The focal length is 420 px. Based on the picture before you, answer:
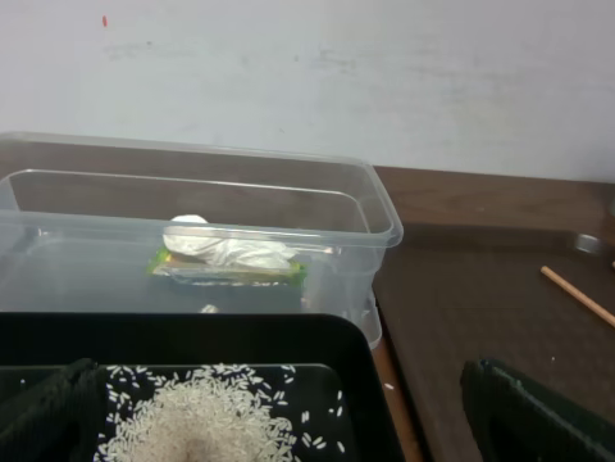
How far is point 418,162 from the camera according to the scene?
2.059 ft

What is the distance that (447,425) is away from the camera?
271 mm

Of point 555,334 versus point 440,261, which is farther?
point 440,261

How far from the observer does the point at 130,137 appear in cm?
56.6

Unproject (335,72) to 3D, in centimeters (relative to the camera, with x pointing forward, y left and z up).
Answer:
(54.8, -3.5, 20.7)

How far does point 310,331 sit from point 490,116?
46.7cm

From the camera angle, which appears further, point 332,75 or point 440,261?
point 332,75

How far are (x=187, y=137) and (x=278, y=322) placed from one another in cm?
38.2

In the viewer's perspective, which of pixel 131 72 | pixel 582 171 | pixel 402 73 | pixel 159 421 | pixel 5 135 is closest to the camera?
pixel 159 421

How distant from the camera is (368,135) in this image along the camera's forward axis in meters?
0.598

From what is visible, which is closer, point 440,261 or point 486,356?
point 486,356

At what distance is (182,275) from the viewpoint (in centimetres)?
27.0

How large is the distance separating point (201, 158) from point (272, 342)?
174mm

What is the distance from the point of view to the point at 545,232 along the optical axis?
1.597 ft

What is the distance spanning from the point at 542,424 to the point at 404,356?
0.827ft

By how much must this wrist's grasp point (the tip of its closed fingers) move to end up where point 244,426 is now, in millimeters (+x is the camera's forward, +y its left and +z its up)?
(151, 32, -83)

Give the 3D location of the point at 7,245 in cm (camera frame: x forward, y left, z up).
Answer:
(25.1, 19.1, -0.9)

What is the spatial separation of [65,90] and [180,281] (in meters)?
0.407

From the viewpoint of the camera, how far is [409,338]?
0.332 metres

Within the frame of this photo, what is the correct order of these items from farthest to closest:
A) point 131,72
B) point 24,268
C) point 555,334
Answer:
1. point 131,72
2. point 555,334
3. point 24,268

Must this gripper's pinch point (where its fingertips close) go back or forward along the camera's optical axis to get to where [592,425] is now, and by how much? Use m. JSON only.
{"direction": "back", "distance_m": 0.028}

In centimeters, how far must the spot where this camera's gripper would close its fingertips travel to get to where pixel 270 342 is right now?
19.3

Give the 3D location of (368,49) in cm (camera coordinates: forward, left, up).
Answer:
(53.7, -7.7, 23.2)

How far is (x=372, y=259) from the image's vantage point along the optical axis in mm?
282

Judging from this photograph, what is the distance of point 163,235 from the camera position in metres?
0.248

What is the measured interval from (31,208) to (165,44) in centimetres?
27.3

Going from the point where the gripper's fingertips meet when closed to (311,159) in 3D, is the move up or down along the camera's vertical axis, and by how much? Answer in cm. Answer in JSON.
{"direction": "up", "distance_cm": 9.6}
